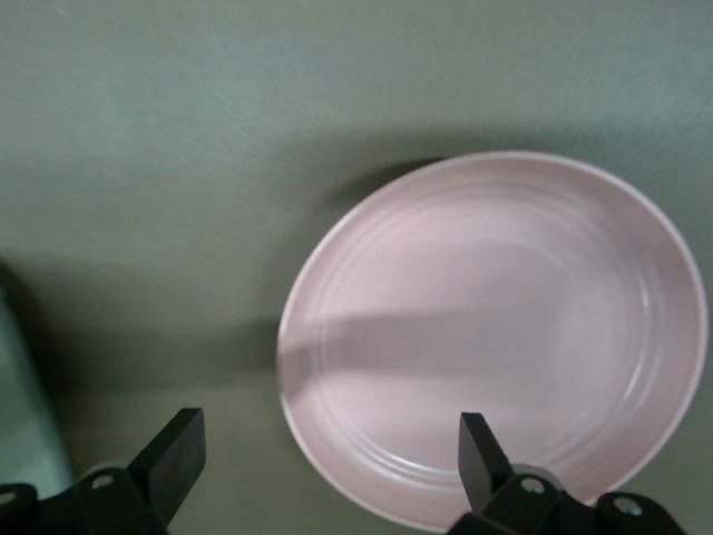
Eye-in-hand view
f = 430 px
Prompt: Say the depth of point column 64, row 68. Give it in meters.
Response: ~0.182 meters.

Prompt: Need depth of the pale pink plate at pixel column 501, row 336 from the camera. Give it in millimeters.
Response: ~219 millimeters.

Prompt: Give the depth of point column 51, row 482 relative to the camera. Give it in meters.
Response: ~0.216 meters.

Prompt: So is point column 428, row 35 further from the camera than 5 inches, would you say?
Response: Yep.

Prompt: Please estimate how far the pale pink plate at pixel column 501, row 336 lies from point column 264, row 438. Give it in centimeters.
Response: ~13.9 centimeters.

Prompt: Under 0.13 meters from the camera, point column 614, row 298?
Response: Nope.

